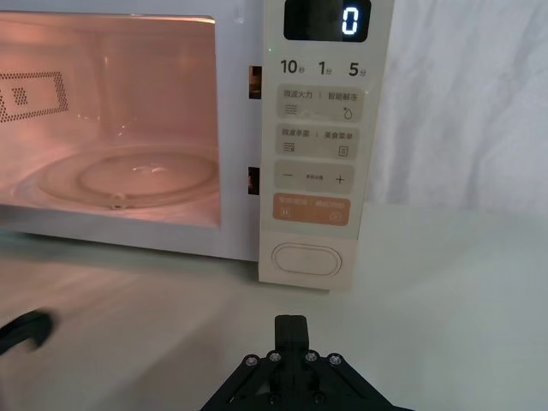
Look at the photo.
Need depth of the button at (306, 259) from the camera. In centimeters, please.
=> 27.9 centimeters
